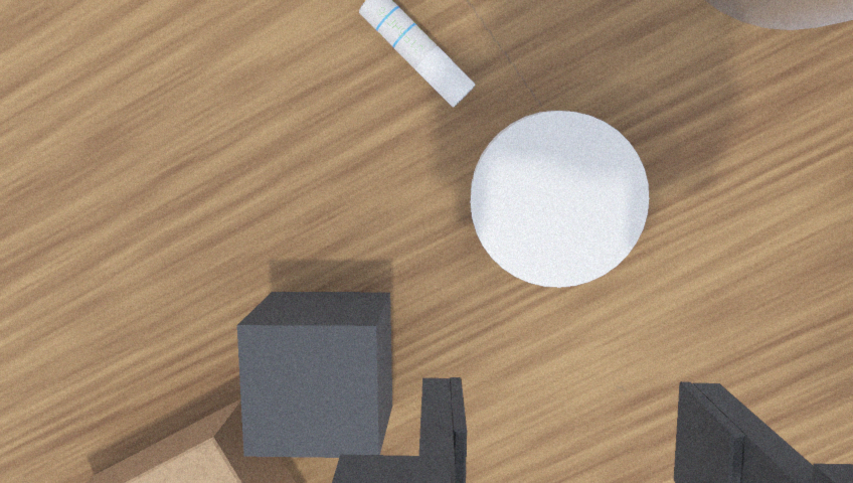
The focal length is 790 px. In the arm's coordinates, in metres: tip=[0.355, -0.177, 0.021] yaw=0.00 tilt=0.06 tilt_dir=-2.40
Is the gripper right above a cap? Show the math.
Cap: pixel (559, 198)
Spot straight below the gripper: (527, 292)
Offset right in the picture ≈ 0.008 m
Offset up in the picture ≈ 0.035 m
Picture right, in the arm's axes = (cos(yaw), sin(yaw)) = (cos(0.00), sin(0.00)) = (1.000, 0.000)
Picture up, in the arm's axes = (-sin(yaw), cos(yaw)) = (0.000, 1.000)
Move = offset right × picture right + offset up × picture up = 0.008 × (1.000, 0.000) + 0.035 × (0.000, 1.000) = (0.008, 0.035) m
Target = tip + move = (0.355, -0.177) + (0.008, 0.035) = (0.363, -0.142) m
Distance to move = √(0.008² + 0.035²) = 0.036 m
Lined up (within 0.02 m)? 0.036 ≥ 0.02, so no
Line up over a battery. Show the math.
Battery: pixel (417, 49)
Spot straight below the gripper: (527, 292)
Offset right in the picture ≈ -0.039 m
Offset up in the picture ≈ 0.082 m
Picture right, in the arm's axes = (cos(yaw), sin(yaw)) = (cos(0.00), sin(0.00)) = (1.000, 0.000)
Picture up, in the arm's axes = (-sin(yaw), cos(yaw)) = (0.000, 1.000)
Move = offset right × picture right + offset up × picture up = -0.039 × (1.000, 0.000) + 0.082 × (0.000, 1.000) = (-0.039, 0.082) m
Target = tip + move = (0.355, -0.177) + (-0.039, 0.082) = (0.316, -0.095) m
Distance to move = √((-0.039)² + 0.082²) = 0.091 m
Already lined up (within 0.02 m)? 0.091 ≥ 0.02, so no
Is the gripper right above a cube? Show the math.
Cube: pixel (316, 374)
Spot straight below the gripper: (527, 292)
Offset right in the picture ≈ -0.066 m
Offset up in the picture ≈ -0.018 m
Picture right, in the arm's axes = (cos(yaw), sin(yaw)) = (cos(0.00), sin(0.00)) = (1.000, 0.000)
Picture up, in the arm's axes = (-sin(yaw), cos(yaw)) = (0.000, 1.000)
Move = offset right × picture right + offset up × picture up = -0.066 × (1.000, 0.000) + (-0.018) × (0.000, 1.000) = (-0.066, -0.018) m
Target = tip + move = (0.355, -0.177) + (-0.066, -0.018) = (0.289, -0.195) m
Distance to move = √((-0.066)² + (-0.018)²) = 0.068 m
Lined up (within 0.02 m)? 0.068 ≥ 0.02, so no
